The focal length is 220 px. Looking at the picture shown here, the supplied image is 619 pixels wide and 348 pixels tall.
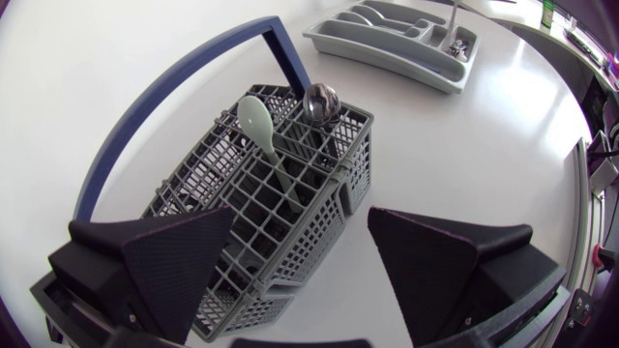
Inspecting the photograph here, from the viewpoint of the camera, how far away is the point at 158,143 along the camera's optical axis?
0.468m

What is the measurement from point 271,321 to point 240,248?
12.5 centimetres

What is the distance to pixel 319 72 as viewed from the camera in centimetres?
43.2

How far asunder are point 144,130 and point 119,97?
0.123 m

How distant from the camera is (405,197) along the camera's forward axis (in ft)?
0.789

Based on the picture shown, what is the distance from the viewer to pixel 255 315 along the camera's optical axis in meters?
0.150

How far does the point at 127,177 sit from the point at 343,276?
1.813 ft

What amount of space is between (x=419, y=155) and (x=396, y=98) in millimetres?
118

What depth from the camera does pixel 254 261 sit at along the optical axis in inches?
5.20

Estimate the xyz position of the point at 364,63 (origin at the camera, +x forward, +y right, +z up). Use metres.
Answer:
(0.411, 0.132, 0.195)

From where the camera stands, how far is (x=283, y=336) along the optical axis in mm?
184

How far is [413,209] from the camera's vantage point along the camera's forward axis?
0.753 ft

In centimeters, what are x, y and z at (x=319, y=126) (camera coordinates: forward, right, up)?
(17.1, 1.5, 2.5)

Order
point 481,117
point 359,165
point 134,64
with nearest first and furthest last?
point 359,165 → point 481,117 → point 134,64

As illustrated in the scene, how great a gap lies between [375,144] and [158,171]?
0.432m

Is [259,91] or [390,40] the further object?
[390,40]

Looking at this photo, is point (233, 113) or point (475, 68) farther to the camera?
point (475, 68)

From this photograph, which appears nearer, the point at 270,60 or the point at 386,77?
the point at 386,77

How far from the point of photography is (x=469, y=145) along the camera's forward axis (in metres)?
0.247

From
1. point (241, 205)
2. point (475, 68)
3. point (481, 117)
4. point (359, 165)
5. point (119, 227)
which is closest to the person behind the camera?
point (119, 227)

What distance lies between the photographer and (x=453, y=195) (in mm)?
220

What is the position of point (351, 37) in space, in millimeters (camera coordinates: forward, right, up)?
(450, 120, 283)

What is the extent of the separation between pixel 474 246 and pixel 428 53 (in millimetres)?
426
